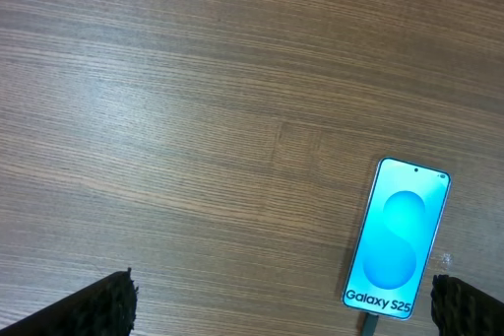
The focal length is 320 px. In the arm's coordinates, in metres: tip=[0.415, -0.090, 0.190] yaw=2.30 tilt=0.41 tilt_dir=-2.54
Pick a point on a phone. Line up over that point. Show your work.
Phone: at (410, 186)
Going straight down, the gripper lands at: (276, 204)
Gap right in the picture ≈ 0.124 m
Gap up in the picture ≈ 0.018 m
Picture right, in the arm's axes = (cos(yaw), sin(yaw)) = (cos(2.30), sin(2.30)) = (-0.666, 0.746)
Picture up, in the arm's axes = (-sin(yaw), cos(yaw)) = (-0.746, -0.666)
Move = gap right × picture right + gap up × picture up = 0.124 × (-0.666, 0.746) + 0.018 × (-0.746, -0.666) = (-0.096, 0.081) m
New position = tip + move = (0.415, -0.090) + (-0.096, 0.081) = (0.319, -0.009) m
Distance to move = √((-0.096)² + 0.081²) = 0.126 m
Lined up before moving (within 0.02 m)? 0.126 ≥ 0.02, so no
